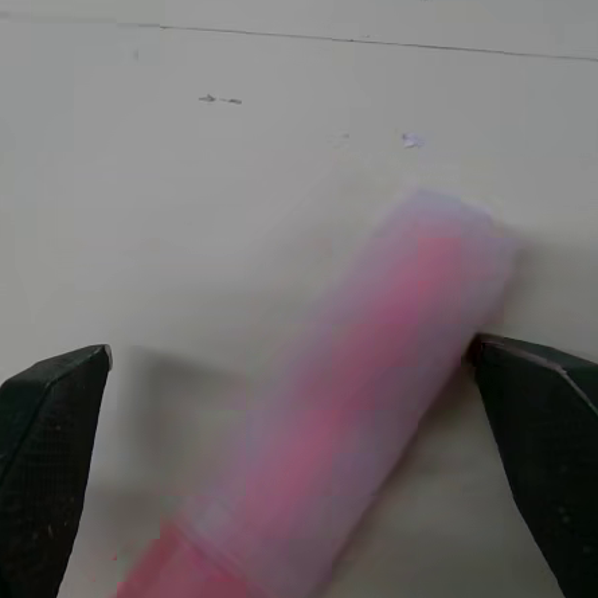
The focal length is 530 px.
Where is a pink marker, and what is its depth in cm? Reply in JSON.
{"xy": [247, 554], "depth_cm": 9.1}
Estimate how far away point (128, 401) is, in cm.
11.2
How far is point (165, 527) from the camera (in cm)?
9.7
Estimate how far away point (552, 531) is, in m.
0.074
